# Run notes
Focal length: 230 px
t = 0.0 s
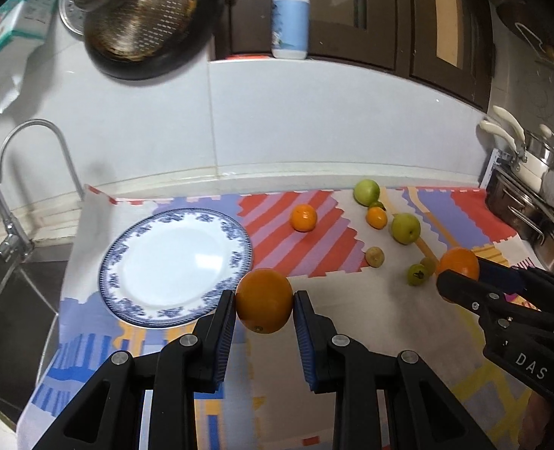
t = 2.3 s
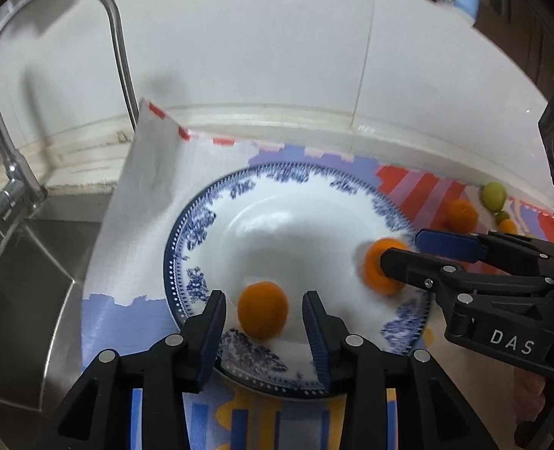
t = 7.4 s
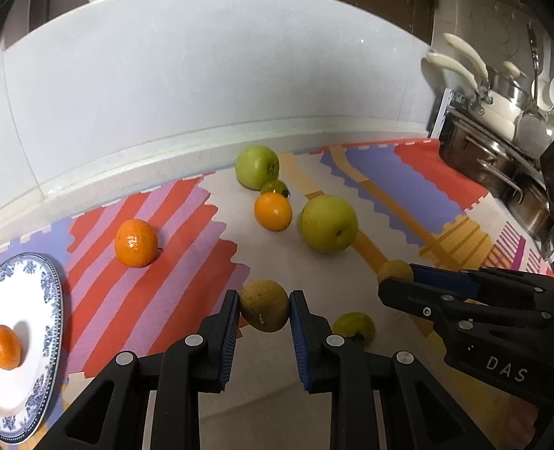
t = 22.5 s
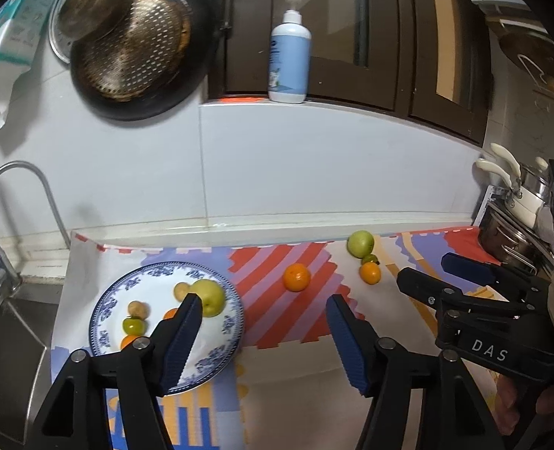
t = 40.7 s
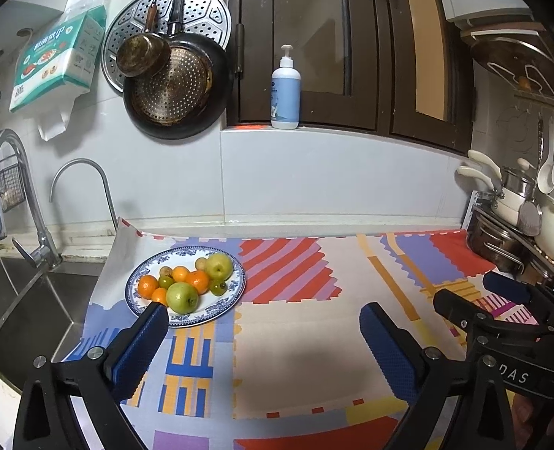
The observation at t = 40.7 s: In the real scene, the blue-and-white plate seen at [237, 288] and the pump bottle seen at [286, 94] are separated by 37.8 centimeters, point to point.
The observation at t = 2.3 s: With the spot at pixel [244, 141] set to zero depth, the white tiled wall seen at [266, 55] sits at -5.4 centimeters.
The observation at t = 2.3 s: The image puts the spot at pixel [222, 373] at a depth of 11.0 centimeters.
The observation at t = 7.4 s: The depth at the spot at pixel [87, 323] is 12.9 centimeters.
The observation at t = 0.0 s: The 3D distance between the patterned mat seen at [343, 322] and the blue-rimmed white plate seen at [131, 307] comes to 24.2 centimeters.
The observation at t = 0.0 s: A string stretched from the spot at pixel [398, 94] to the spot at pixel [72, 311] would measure 66.1 centimeters.
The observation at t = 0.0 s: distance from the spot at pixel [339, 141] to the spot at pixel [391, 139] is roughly 11.6 centimeters
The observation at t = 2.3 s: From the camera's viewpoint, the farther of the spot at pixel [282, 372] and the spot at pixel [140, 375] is the spot at pixel [282, 372].
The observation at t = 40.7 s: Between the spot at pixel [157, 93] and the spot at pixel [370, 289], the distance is 53.1 centimeters.
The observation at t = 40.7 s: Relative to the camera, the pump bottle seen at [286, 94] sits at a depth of 41.5 centimeters.
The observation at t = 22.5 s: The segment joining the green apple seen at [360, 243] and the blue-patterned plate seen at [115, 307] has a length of 40.8 centimeters.
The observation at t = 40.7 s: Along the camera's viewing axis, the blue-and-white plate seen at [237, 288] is 36.9 centimeters out.
